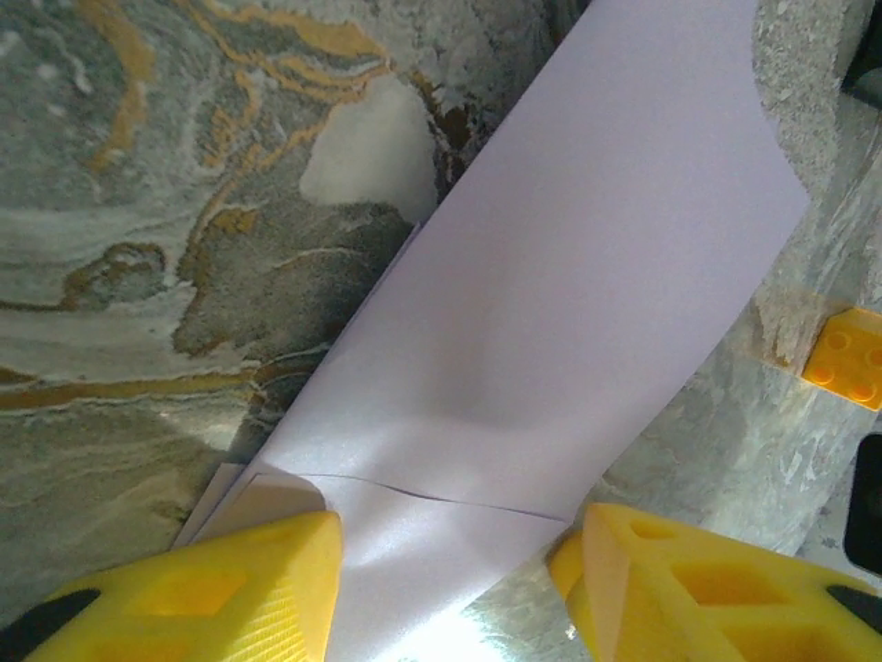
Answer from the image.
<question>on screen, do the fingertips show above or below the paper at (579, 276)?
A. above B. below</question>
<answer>B</answer>
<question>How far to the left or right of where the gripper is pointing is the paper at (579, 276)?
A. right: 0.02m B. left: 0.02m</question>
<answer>A</answer>
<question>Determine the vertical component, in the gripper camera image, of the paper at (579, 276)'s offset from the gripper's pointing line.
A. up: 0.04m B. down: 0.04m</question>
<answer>A</answer>
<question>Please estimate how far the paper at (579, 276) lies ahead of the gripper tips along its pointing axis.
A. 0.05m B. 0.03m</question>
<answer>B</answer>
